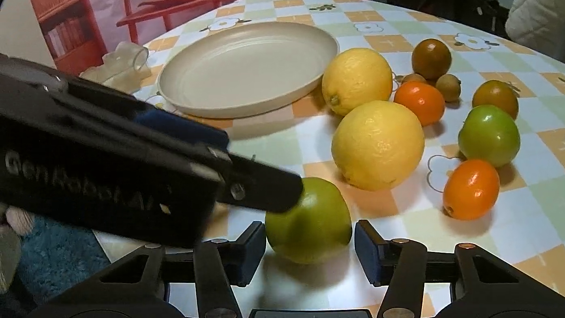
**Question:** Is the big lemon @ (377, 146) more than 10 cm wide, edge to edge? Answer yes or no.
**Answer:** No.

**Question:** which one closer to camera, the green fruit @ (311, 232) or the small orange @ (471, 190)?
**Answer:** The green fruit.

